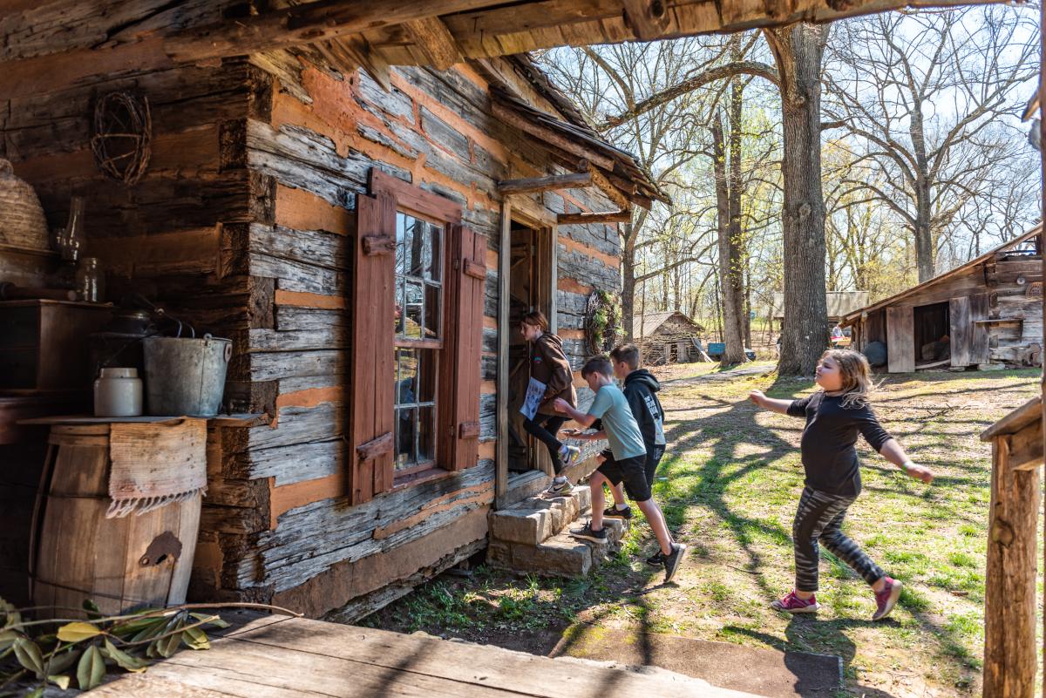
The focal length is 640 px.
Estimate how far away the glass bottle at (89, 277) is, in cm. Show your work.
Edge pixels: (91, 256), (92, 302)
Real size ≈ 23.1 cm
Size in pixels = sqrt((92 - 91)^2 + (302 - 256)^2) = 46 px
Depth = focal length * real size / size in pixels = 640 * 23.1 / 46 = 321.4 cm
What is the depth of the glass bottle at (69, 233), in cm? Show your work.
Edge pixels: (72, 196), (70, 262)
Real size ≈ 33.9 cm
Size in pixels = sqrt((72 - 70)^2 + (262 - 196)^2) = 66 px
Depth = focal length * real size / size in pixels = 640 * 33.9 / 66 = 328.7 cm
